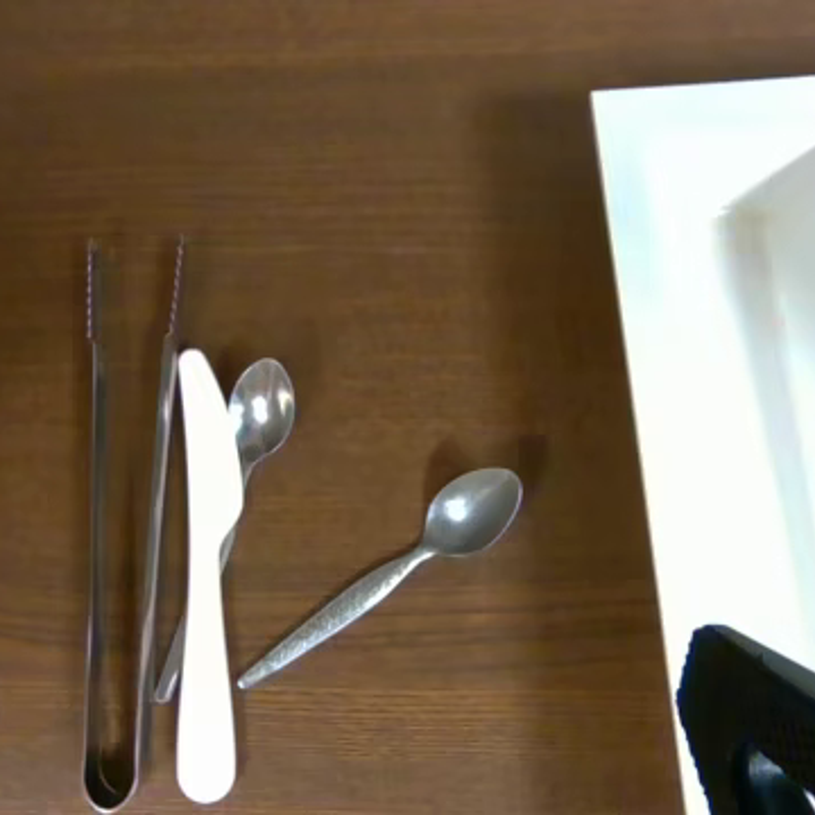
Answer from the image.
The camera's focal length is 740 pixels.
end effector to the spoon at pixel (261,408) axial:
0.192m
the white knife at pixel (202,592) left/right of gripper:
left
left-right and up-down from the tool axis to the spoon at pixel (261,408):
0.030m left, 0.056m down
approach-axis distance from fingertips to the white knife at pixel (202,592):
0.160m
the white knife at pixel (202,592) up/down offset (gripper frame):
0.121m down
